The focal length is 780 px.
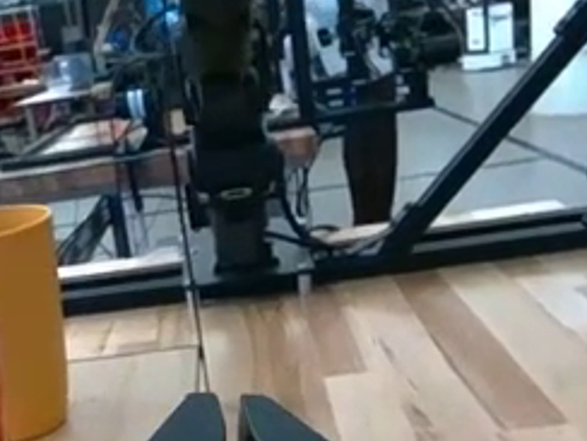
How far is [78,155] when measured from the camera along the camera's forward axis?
181.9 centimetres

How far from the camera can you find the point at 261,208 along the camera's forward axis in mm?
759

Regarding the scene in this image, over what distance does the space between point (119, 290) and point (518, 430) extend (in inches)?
16.81

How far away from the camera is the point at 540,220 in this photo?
84.0cm

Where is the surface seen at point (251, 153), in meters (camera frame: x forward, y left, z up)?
(0.739, 0.042, 0.062)

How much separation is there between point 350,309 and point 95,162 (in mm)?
1130

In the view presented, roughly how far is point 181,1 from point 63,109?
5.395ft

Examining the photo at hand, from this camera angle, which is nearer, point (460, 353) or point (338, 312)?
point (460, 353)

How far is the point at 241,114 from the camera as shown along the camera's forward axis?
2.358ft

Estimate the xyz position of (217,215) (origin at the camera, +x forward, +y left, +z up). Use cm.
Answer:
(75.8, 7.6, 0.4)

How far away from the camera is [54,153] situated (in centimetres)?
189.1

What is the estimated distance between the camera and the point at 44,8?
4.405m

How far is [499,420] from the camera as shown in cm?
49.5

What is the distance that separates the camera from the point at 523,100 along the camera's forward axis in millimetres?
766

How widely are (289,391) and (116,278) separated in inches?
12.55

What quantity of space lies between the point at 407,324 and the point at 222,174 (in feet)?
0.725

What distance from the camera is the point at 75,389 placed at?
1.634ft

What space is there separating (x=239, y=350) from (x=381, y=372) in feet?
0.415

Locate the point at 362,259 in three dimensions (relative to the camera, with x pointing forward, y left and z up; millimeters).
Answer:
(782, -63, -39)
